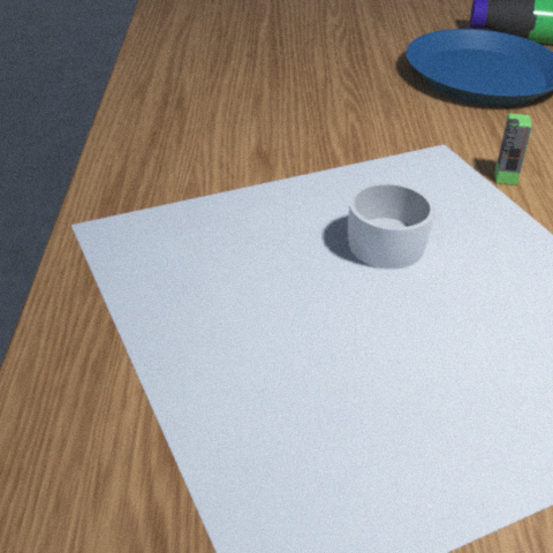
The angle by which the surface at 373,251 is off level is 85 degrees.
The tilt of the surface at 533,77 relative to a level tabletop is 0 degrees.
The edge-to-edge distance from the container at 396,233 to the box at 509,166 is 9.5 centimetres.
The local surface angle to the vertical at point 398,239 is 1 degree.
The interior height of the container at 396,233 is 2.6 centimetres.
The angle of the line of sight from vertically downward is 51 degrees.
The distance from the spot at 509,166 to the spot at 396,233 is 14.6 centimetres.
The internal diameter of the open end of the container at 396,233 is 4.8 centimetres.
